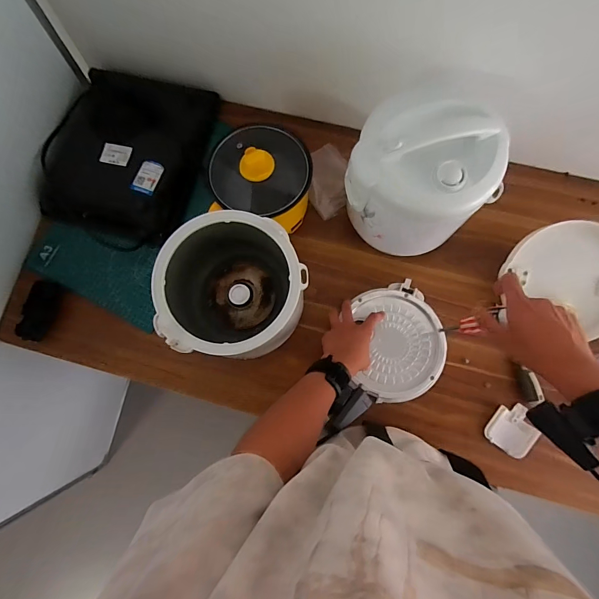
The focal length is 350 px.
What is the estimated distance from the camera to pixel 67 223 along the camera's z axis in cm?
68.6

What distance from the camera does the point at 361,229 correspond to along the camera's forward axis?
62.1cm

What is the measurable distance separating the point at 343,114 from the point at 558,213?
0.48 m

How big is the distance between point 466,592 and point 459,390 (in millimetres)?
429

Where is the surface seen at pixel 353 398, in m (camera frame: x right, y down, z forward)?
(0.074, 0.136, 0.480)

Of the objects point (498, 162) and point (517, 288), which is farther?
point (498, 162)

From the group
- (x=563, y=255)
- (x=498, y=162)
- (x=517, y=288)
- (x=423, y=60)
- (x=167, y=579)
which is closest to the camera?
(x=167, y=579)

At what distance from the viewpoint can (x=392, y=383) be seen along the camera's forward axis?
610 mm

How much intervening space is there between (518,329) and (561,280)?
31.4 centimetres

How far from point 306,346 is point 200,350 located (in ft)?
0.79

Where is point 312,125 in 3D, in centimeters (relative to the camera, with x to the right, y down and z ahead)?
(2.8, -36.5, 73.3)

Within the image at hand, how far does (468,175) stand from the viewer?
461 mm

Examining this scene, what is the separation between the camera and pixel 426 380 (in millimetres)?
607

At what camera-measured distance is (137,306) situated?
666 millimetres

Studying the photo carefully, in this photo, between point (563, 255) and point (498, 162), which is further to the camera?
point (563, 255)

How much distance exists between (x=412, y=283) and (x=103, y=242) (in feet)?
1.99

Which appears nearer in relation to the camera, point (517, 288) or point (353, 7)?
point (517, 288)

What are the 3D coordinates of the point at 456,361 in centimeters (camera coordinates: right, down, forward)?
(28.6, 11.3, 63.6)

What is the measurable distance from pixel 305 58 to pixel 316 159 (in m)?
0.18

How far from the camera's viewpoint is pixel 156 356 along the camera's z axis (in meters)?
0.62

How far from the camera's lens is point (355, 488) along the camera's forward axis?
0.879 feet

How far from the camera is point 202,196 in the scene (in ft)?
2.25

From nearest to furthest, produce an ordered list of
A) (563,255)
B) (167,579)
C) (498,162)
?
(167,579) < (498,162) < (563,255)
